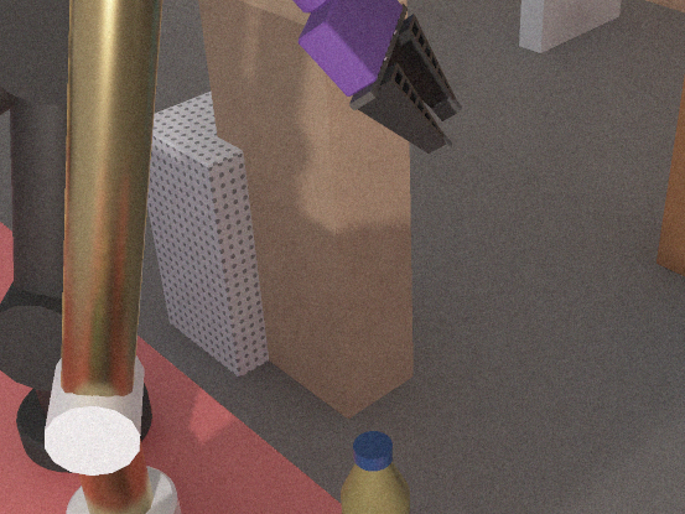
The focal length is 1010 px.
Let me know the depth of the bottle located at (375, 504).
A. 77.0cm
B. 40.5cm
A

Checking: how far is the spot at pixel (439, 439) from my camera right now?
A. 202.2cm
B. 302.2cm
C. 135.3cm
A

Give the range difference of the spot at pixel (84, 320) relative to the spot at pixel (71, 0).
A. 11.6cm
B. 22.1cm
A

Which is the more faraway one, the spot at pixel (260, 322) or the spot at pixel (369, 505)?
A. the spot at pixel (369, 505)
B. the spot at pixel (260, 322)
B

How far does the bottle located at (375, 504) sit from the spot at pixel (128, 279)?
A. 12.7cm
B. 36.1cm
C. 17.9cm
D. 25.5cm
D

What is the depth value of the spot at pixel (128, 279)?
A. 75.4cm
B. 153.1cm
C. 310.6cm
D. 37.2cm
A

